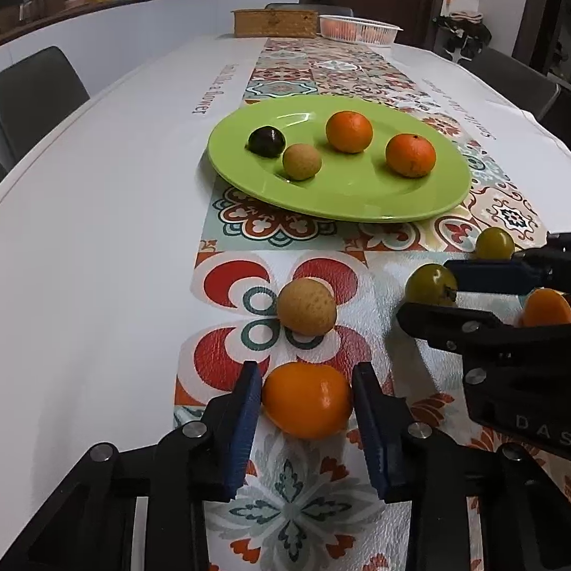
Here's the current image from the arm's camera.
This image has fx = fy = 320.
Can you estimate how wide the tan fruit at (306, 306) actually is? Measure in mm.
27 mm

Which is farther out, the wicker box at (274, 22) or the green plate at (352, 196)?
the wicker box

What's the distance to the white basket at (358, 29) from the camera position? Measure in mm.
695 mm

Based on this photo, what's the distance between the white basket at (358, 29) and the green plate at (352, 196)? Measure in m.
0.852 m

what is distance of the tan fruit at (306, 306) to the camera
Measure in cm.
13.7 cm

